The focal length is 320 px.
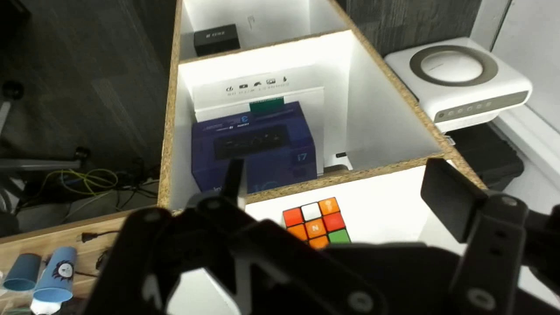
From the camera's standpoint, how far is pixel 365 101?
1.637 ft

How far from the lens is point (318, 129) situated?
0.56 m

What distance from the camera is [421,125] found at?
1.161 ft

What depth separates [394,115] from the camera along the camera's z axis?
0.41m

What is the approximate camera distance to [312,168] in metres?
0.48

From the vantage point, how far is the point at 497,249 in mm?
82

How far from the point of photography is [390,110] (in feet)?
1.38

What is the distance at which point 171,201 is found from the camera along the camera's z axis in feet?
1.10

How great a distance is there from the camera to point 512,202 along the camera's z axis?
0.11 metres
